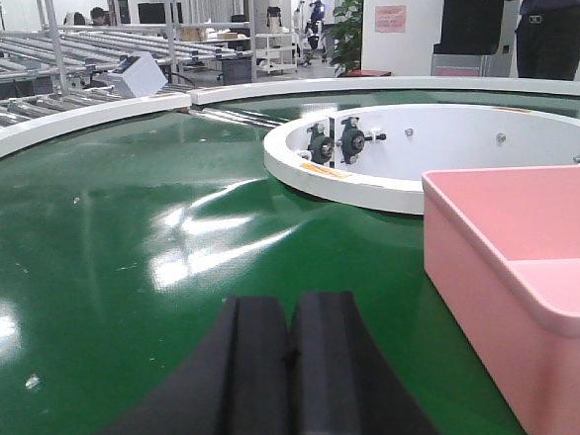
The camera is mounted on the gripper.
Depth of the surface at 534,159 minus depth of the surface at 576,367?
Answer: about 0.720 metres
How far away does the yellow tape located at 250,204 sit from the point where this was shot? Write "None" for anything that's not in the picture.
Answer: None
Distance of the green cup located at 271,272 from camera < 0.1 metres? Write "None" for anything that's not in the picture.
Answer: None
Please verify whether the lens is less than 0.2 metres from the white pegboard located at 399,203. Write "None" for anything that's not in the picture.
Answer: None
